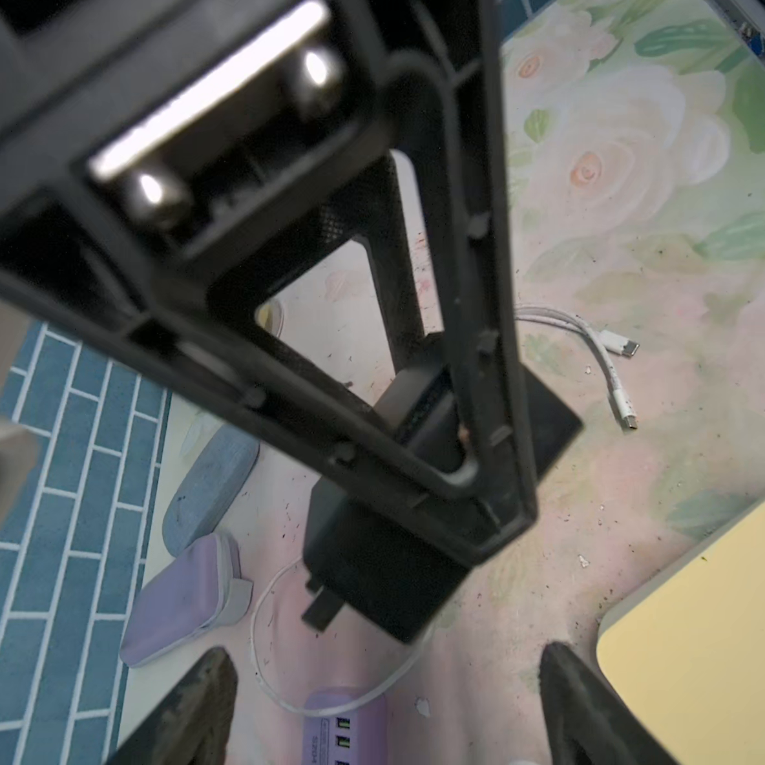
[request] Relative to the gripper, is the purple power strip on the left? Write 1 for yes and 0 for no.
[reply] 1
[request] Distance the end effector must still advance to draw level with the purple power strip?
[reply] Something like 97 mm.
